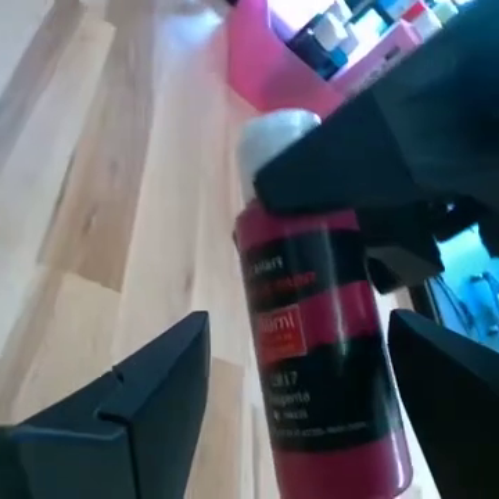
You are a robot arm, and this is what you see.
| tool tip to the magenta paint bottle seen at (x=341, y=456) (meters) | 0.03 |
